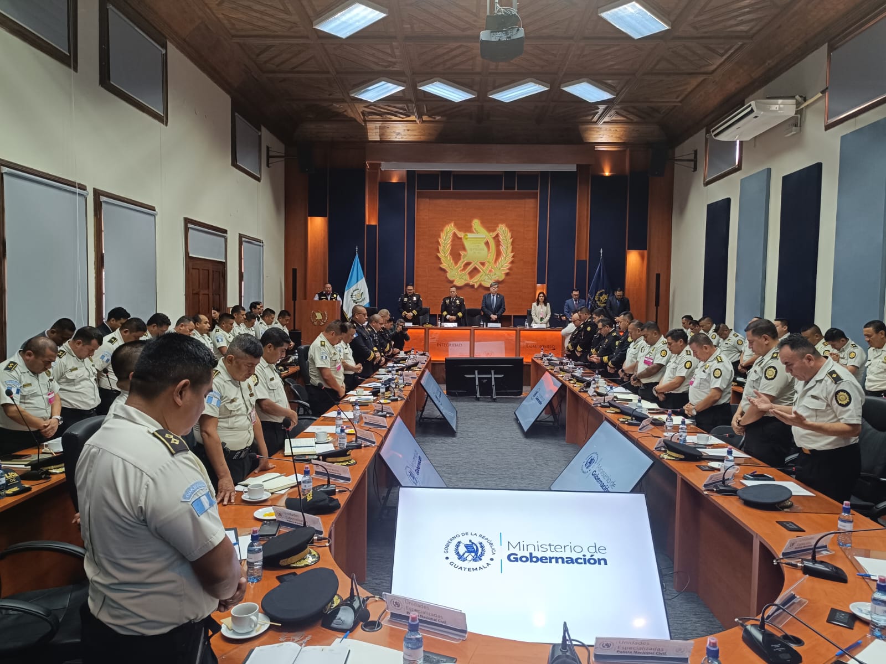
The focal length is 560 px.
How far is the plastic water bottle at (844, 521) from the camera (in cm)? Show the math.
Endpoints: (847, 500), (843, 548)
True size ≈ 18.6 cm
Size in pixels = √((847 - 843)² + (548 - 500)²) = 48 px
Depth = focal length × true size / size in pixels = 560 × 18.6 / 48 = 217.0 cm
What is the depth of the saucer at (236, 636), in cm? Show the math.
Endpoints: (220, 631), (271, 623)
True size ≈ 13.4 cm
Size in pixels = √((271 - 220)² + (631 - 623)²) = 52 px
Depth = focal length × true size / size in pixels = 560 × 13.4 / 52 = 144.3 cm
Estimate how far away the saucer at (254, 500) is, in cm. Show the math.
Endpoints: (240, 496), (271, 497)
True size ≈ 12.9 cm
Size in pixels = √((271 - 240)² + (497 - 496)²) = 31 px
Depth = focal length × true size / size in pixels = 560 × 12.9 / 31 = 233.0 cm
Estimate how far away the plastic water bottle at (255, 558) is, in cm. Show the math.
Endpoints: (254, 527), (254, 583)
True size ≈ 17.4 cm
Size in pixels = 583 - 527 = 56 px
Depth = focal length × true size / size in pixels = 560 × 17.4 / 56 = 174.0 cm
